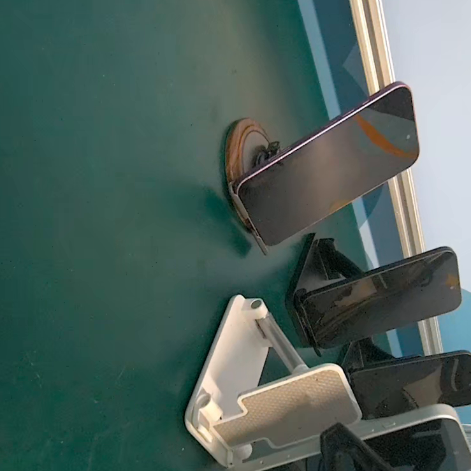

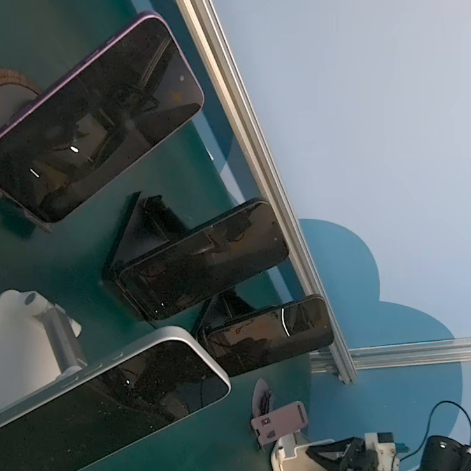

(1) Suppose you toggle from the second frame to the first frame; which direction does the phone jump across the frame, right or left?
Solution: Right
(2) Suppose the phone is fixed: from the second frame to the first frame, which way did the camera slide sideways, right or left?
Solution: Left
